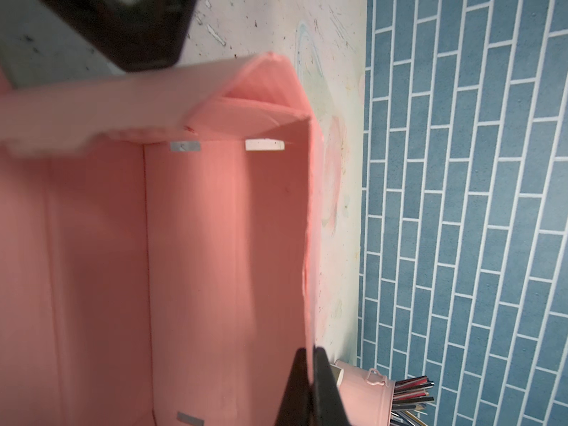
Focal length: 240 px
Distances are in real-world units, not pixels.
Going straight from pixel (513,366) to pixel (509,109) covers 20.1 in.
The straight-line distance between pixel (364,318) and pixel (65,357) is 26.2 in.
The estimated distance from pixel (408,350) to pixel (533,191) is 17.6 in.
